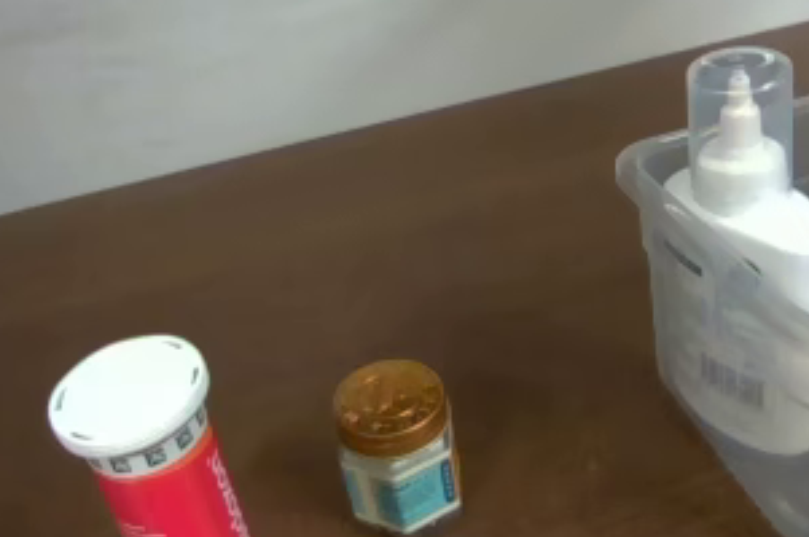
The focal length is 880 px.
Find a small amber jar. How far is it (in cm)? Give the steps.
Location: (391, 396)
Edges: (383, 361), (410, 533)
Size in pixels = sqrt((410 - 383)**2 + (533 - 361)**2) = 174 px
Physical size ~ 6.0 cm
Depth = focal length * physical size / size in pixels = 880 * 6.0 / 174 = 30.3 cm
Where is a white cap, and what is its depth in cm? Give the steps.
Location: (135, 387)
Edges: (58, 431), (202, 359)
Size in pixels = sqrt((202 - 58)**2 + (431 - 359)**2) = 161 px
Physical size ~ 3.1 cm
Depth = focal length * physical size / size in pixels = 880 * 3.1 / 161 = 16.9 cm
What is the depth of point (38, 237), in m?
0.564
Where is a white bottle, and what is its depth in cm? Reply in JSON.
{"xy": [751, 371], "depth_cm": 26.2}
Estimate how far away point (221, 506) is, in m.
0.190
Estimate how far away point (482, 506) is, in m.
0.315
